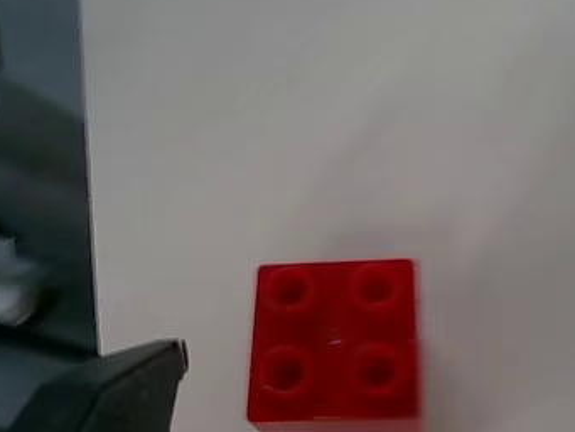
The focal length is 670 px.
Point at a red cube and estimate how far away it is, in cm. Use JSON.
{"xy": [338, 358], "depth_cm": 12.1}
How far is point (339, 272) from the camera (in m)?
0.13
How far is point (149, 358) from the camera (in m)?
0.09
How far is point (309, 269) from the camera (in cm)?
12.8
